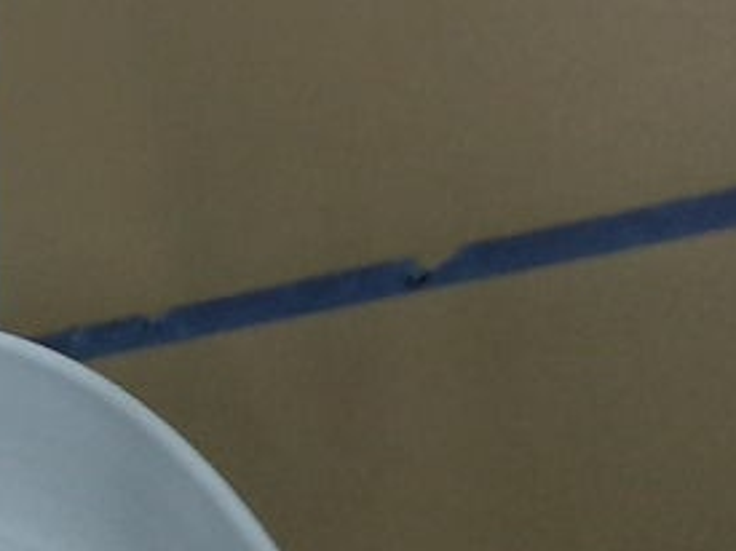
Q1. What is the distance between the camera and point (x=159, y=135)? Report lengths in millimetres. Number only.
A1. 348

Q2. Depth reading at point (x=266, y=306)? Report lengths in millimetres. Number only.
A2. 319

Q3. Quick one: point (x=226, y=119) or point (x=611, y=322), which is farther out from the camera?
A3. point (x=226, y=119)

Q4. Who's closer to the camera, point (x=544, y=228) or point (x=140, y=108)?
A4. point (x=544, y=228)

